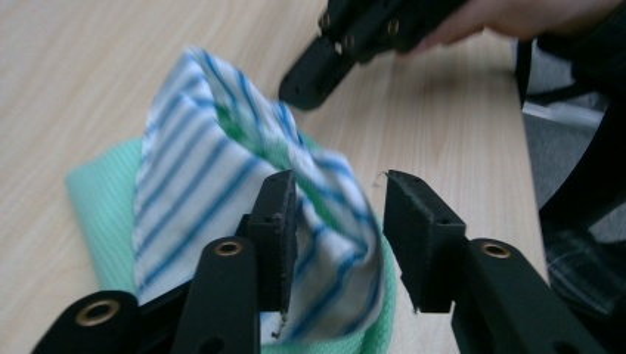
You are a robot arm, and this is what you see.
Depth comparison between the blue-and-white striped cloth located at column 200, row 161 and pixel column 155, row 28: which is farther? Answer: Pixel column 155, row 28
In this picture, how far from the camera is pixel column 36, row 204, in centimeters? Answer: 17.4cm
